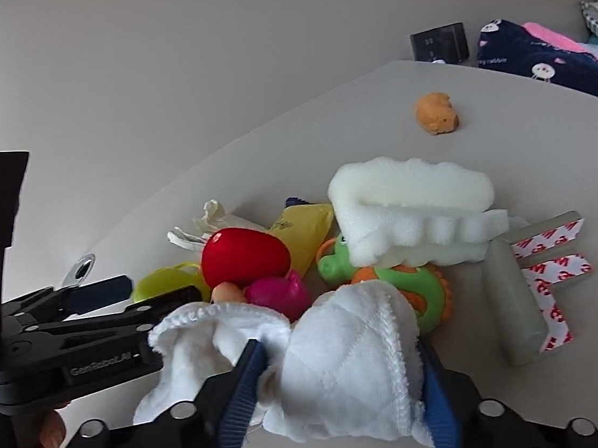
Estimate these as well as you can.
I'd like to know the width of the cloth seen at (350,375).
4.3cm
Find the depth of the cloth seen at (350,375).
9.3cm
